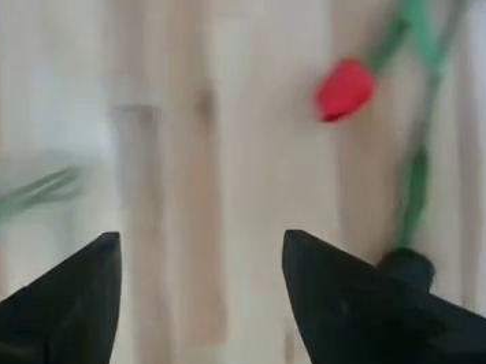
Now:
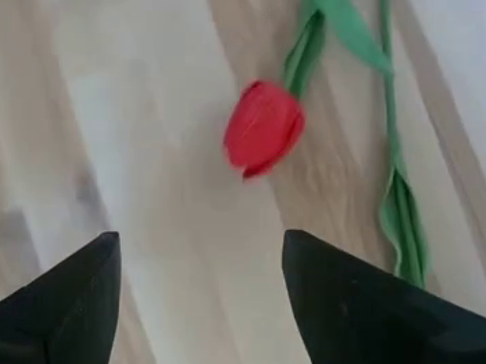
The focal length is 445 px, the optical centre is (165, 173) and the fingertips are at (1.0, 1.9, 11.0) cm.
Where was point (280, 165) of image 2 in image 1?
[345, 121]
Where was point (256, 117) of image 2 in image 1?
[343, 82]
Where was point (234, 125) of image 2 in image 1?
[326, 84]
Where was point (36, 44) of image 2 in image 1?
out of view
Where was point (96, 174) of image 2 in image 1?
[218, 94]
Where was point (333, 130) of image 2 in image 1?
[386, 106]
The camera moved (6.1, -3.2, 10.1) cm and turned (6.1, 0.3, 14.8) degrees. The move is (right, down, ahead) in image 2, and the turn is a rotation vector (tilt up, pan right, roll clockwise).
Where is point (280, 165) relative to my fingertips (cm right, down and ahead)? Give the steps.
In image 1: (345, 121)
Lens distortion: small
Corrected for the turn = (345, 121) rotated by (-6.1, -0.3, -14.8) degrees = (327, 125)
Parallax in x = 327 − 280 = 47 px
Pixels from centre = 327 − 165 = 162 px
Depth = (focal length × move right − pixels from centre × move ahead) / parallax = (445 × 6.1 − 162 × 10.1) / 47 = (2714.5 − 1636.2) / 47 = 1078.3 / 47 = 22.9 cm
Right of the camera = (x − centre x) × depth / focal length = (280 − 165) × 22.9 / 445 = 5.9 cm
Down from the camera = (y − centre y) × depth / focal length = (165 − 173) × 22.9 / 445 = -0.4 cm
Offset = (right, down, depth) − fingertips = (5.9, -0.4, 22.9) − (1.0, 1.9, 11.0) = (4.9, -2.3, 11.9) cm
Between the fingers? no
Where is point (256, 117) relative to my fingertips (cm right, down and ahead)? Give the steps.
In image 1: (343, 82)
Lens distortion: small
Corrected for the turn = (343, 82) rotated by (-6.1, -0.3, -14.8) degrees = (314, 89)
Parallax in x = 314 − 256 = 58 px
Pixels from centre = 314 − 165 = 149 px
Depth = (focal length × move right − pixels from centre × move ahead) / parallax = (445 × 6.1 − 149 × 10.1) / 58 = (2714.5 − 1504.9) / 58 = 1209.6 / 58 = 20.9 cm
Right of the camera = (x − centre x) × depth / focal length = (256 − 165) × 20.9 / 445 = 4.3 cm
Down from the camera = (y − centre y) × depth / focal length = (117 − 173) × 20.9 / 445 = -2.6 cm
Offset = (right, down, depth) − fingertips = (4.3, -2.6, 20.9) − (1.0, 1.9, 11.0) = (3.3, -4.5, 9.9) cm
Between the fingers? no
